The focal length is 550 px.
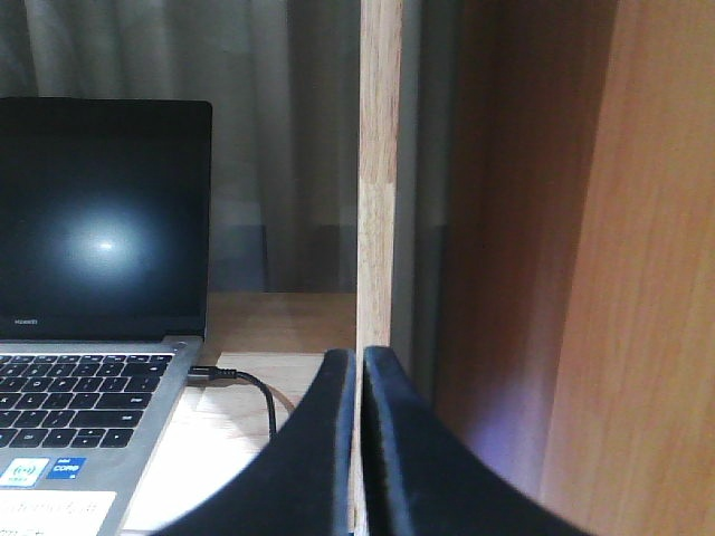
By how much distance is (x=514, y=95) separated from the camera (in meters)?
0.498

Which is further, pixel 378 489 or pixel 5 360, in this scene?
pixel 5 360

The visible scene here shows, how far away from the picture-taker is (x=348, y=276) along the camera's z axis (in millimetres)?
646

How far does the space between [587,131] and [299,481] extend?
1.131 feet

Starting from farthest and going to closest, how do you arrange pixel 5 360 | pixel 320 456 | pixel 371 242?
1. pixel 5 360
2. pixel 371 242
3. pixel 320 456

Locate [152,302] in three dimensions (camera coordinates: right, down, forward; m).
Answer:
(-0.184, 0.046, 0.492)

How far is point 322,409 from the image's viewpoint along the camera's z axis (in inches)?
3.49

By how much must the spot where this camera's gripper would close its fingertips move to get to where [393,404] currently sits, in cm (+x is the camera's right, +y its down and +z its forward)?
(0.5, -0.5, -2.9)

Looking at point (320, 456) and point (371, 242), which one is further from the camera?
point (371, 242)

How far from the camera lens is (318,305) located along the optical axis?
58.6cm

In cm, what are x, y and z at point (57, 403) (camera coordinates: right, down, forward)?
(-21.6, 10.9, 39.7)

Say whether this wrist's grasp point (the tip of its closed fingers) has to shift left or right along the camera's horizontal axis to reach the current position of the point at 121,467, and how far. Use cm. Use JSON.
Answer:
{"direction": "left", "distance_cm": 14.7}

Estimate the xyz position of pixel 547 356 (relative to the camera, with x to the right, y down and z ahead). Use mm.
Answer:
(140, 80, 417)

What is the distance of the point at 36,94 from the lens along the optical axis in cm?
58.3

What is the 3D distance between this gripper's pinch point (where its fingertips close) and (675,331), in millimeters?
244

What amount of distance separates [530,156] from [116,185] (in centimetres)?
36.0

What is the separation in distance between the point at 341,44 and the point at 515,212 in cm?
28.7

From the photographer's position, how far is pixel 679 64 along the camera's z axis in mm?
284

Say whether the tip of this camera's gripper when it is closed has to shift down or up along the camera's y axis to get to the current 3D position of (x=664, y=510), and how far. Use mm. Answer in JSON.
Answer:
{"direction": "down", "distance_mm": 117}

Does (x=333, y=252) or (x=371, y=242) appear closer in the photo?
(x=371, y=242)

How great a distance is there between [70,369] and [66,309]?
72mm

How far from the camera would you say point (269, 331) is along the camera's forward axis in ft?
1.738

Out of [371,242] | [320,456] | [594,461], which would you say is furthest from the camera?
[594,461]

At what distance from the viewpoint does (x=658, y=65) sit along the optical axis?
0.298 meters

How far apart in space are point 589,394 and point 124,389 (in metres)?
0.330

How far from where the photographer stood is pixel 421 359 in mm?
761

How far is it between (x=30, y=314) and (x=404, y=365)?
0.365 meters
